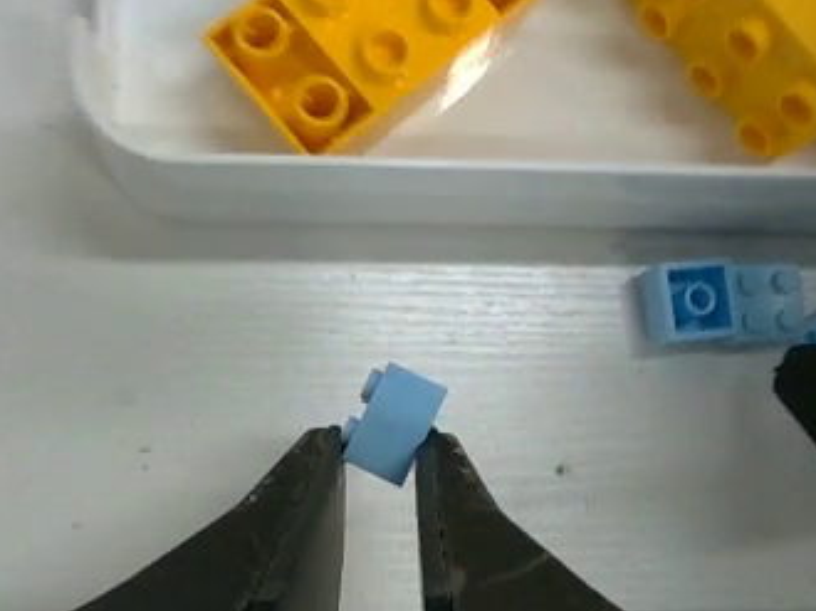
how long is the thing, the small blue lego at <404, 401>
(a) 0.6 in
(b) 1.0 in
a
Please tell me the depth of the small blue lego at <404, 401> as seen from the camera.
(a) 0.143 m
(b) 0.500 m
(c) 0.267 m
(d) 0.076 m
a
